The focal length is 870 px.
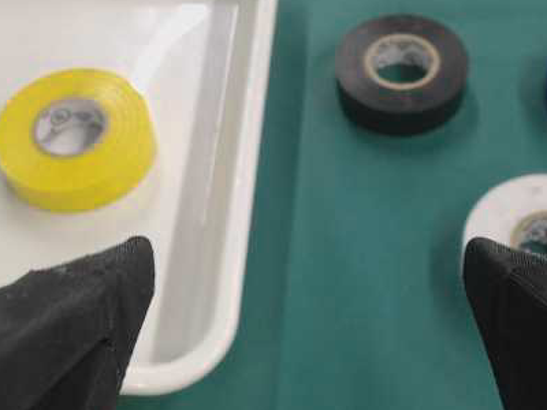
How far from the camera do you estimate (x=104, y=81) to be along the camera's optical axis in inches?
17.08

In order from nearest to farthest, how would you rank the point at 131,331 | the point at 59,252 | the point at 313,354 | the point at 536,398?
the point at 536,398 → the point at 131,331 → the point at 313,354 → the point at 59,252

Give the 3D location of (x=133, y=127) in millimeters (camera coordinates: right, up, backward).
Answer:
(-67, 37, -419)

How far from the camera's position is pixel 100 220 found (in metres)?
0.415

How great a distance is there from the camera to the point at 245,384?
1.200 ft

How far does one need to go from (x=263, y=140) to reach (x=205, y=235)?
0.206 ft

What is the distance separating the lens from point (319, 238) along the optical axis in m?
0.404

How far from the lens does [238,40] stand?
18.49 inches

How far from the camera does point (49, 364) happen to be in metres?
0.115

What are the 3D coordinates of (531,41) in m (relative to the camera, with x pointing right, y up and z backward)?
(0.138, 0.087, -0.463)

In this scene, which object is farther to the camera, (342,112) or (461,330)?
(342,112)

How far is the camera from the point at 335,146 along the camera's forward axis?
433mm

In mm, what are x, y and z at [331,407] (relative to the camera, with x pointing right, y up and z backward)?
(24, -84, -357)

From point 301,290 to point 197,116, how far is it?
11.5cm

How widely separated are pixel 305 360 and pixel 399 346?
0.134ft

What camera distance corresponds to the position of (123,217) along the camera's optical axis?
0.415 meters

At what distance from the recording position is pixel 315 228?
40.7cm

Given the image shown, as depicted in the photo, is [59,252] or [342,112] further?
[342,112]

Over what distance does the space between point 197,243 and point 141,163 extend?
1.96 inches

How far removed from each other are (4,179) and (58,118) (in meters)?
0.040

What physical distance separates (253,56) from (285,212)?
0.075m

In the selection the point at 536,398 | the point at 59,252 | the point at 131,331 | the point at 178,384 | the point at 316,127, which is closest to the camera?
the point at 536,398

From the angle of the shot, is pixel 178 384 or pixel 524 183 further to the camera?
pixel 524 183
